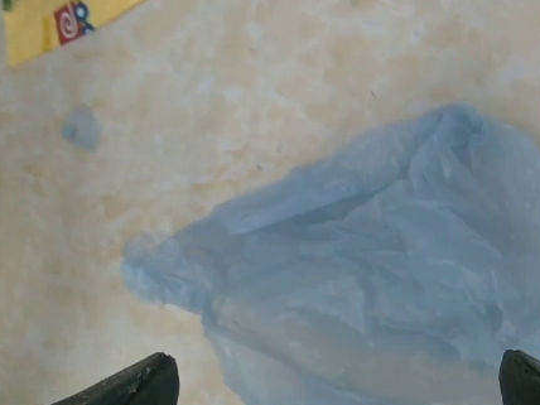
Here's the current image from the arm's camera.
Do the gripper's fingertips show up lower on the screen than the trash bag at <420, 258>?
Yes.
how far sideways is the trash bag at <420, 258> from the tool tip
My estimate is 4.6 centimeters right.
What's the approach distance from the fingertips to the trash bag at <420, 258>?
Around 15.0 centimeters forward.
